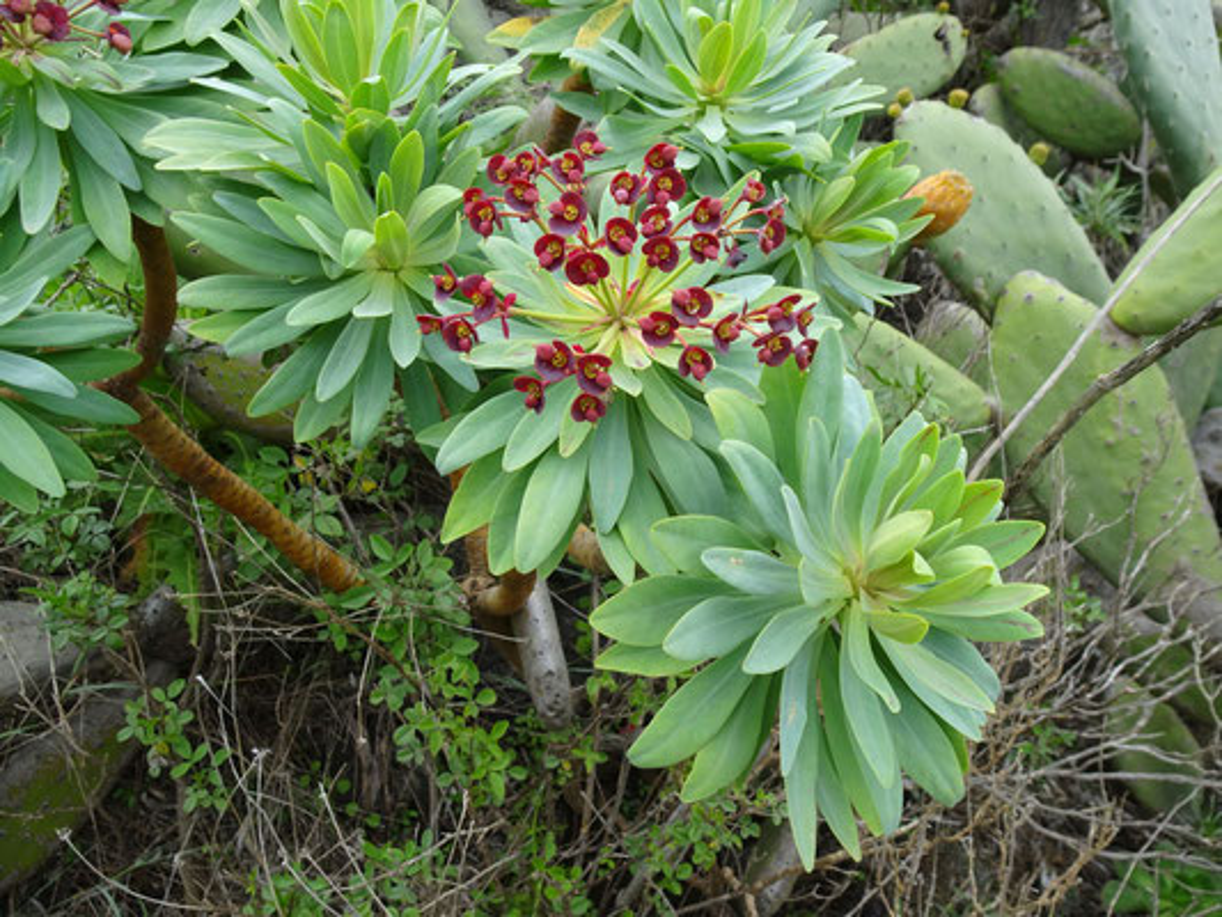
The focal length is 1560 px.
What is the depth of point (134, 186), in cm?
61.0
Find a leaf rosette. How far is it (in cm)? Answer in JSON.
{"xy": [826, 608], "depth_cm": 53.7}
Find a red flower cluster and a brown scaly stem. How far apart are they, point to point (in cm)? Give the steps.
Red flower cluster: at (617, 287), depth ~ 54.7 cm
Brown scaly stem: at (191, 450), depth ~ 68.7 cm
Gap across the image ~ 19.6 cm
Depth gap = 68.7 - 54.7 = 14.0 cm
Distance = sqrt(gap across the image**2 + depth gap**2) = sqrt(19.6**2 + 14.0**2) = 24.1 cm
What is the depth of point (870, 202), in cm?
64.8
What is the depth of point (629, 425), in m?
0.567
